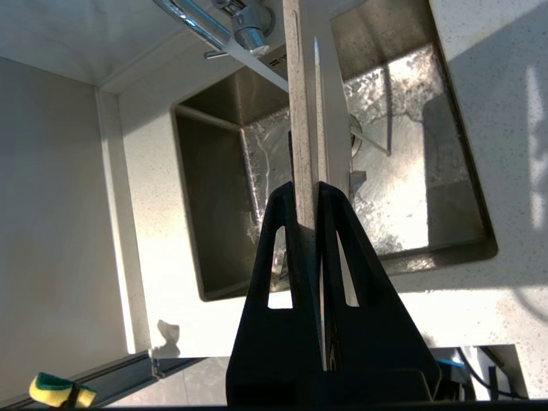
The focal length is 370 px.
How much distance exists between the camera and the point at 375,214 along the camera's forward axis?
0.721 meters

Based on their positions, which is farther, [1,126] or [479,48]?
[1,126]

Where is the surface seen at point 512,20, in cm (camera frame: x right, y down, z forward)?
(27.2, -21.1, 41.0)

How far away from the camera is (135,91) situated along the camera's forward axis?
827mm

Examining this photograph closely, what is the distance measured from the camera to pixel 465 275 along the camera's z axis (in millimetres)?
447

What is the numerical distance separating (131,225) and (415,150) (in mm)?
614

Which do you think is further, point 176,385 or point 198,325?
point 176,385

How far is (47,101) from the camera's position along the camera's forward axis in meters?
0.754

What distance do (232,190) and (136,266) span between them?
26.5 centimetres

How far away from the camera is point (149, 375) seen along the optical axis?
802mm

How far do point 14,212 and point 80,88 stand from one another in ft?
1.087

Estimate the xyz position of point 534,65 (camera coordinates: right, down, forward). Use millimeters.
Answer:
(292, -157, 404)

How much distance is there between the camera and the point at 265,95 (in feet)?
2.483

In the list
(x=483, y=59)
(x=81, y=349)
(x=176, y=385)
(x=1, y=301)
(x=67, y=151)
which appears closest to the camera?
(x=483, y=59)

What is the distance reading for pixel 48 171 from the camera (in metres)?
0.714

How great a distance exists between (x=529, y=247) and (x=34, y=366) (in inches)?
29.85

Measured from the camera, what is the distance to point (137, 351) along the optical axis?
2.424ft

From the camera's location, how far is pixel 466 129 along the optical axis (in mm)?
448

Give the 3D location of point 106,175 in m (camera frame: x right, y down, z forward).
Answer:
(-0.377, -0.068, 0.810)

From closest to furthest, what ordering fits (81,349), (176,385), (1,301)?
(1,301) < (81,349) < (176,385)

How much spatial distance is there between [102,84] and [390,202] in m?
0.696

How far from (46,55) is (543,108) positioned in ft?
2.780

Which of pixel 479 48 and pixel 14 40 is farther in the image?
pixel 14 40
